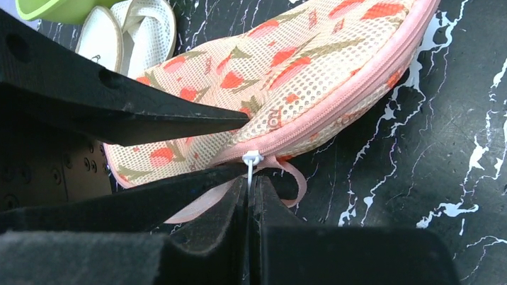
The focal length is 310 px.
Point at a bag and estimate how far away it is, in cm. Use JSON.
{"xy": [303, 72], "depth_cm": 15.3}
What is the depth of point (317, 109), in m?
0.14
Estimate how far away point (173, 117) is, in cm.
13.2
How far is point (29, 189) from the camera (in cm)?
9.5
